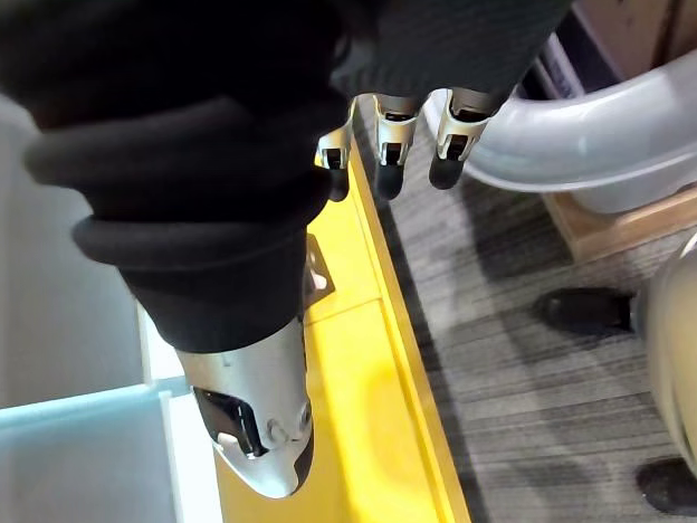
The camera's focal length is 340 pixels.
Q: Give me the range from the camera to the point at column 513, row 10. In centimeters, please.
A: About 6.5 cm from the camera.
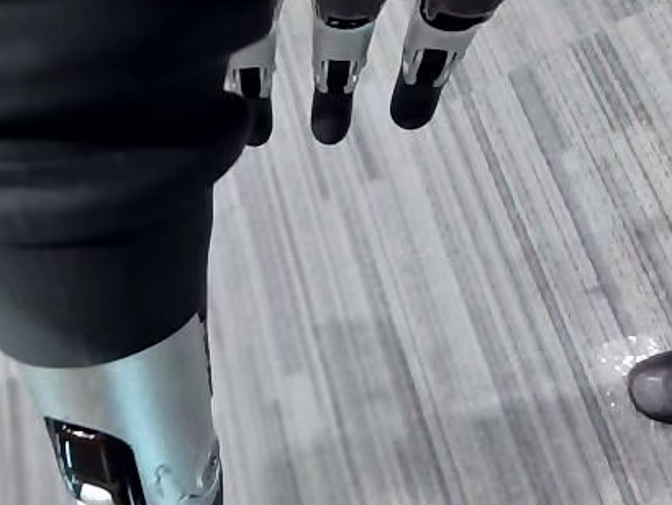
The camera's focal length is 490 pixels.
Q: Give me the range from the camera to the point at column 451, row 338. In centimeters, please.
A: About 64.2 cm from the camera.
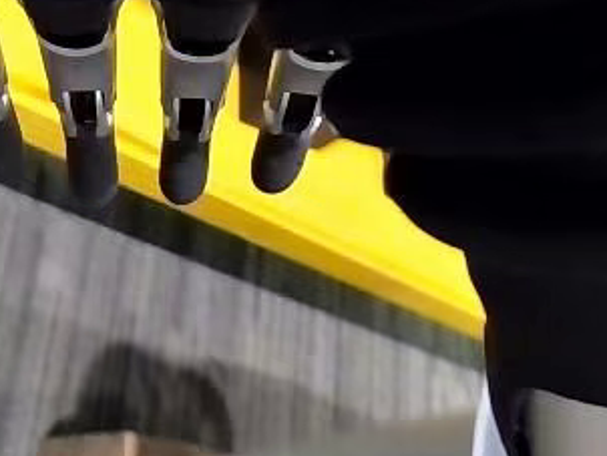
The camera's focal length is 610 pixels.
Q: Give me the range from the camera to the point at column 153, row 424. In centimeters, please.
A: About 62.7 cm from the camera.
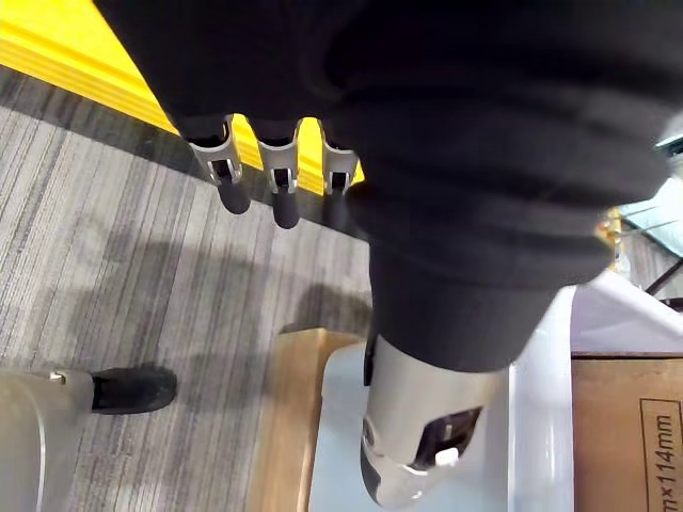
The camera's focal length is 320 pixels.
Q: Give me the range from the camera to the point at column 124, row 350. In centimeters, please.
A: About 48.4 cm from the camera.
